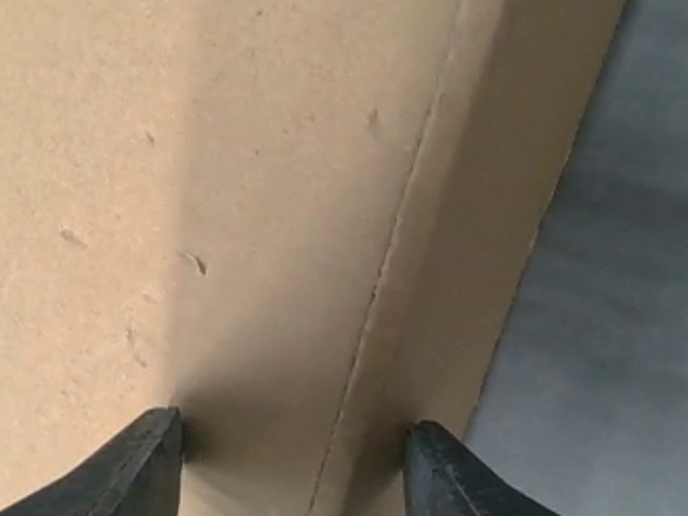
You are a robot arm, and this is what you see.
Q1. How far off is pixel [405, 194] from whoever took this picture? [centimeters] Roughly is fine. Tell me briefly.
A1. Seen from the camera, pixel [405, 194] lies at a depth of 12cm.

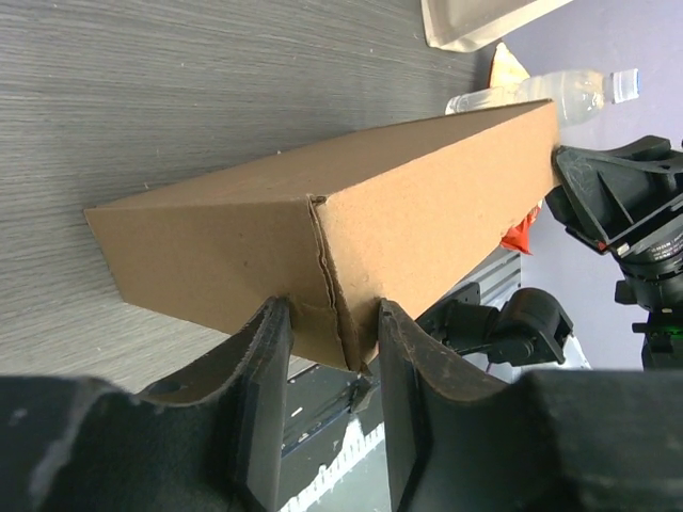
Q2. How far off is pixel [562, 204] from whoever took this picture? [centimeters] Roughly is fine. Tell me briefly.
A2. Seen from the camera, pixel [562, 204] lies at a depth of 34cm.

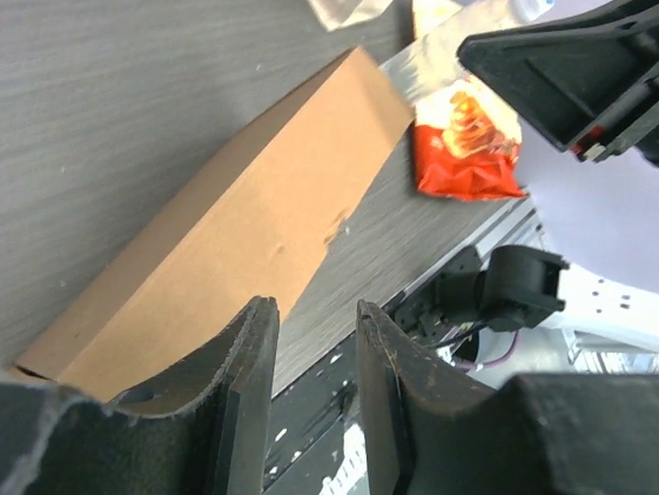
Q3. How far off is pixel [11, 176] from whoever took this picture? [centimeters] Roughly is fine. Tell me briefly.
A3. Seen from the camera, pixel [11, 176] lies at a depth of 32cm.

